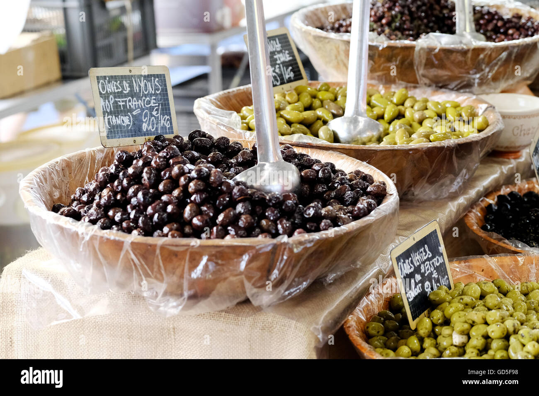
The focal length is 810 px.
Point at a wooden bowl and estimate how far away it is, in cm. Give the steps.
Position in the image: (192, 254)
Edges: (33, 230), (375, 257)
Size in the image = sqrt((375 - 33)**2 + (257 - 230)**2) = 343 px
True size ~ 37.7 cm
Distance from the camera = focal length * true size / size in the image = 810 * 37.7 / 343 = 89.0 cm
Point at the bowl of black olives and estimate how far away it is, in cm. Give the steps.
Position in the image: (208, 218)
Edges: (28, 211), (394, 224)
Size in the image = sqrt((394 - 28)**2 + (224 - 211)**2) = 366 px
True size ~ 41.3 cm
Distance from the camera = focal length * true size / size in the image = 810 * 41.3 / 366 = 91.4 cm
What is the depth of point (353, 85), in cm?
126.8
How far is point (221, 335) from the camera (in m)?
0.912
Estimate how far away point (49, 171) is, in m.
1.043
